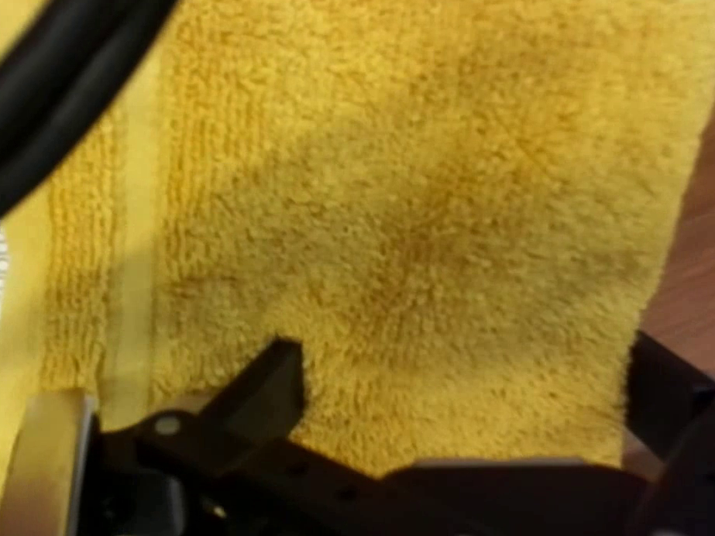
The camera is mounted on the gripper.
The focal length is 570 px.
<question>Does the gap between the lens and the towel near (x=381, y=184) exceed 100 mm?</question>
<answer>yes</answer>
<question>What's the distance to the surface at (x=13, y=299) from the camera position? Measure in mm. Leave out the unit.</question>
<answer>132</answer>
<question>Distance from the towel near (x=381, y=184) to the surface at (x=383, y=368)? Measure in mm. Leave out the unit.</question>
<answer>44</answer>
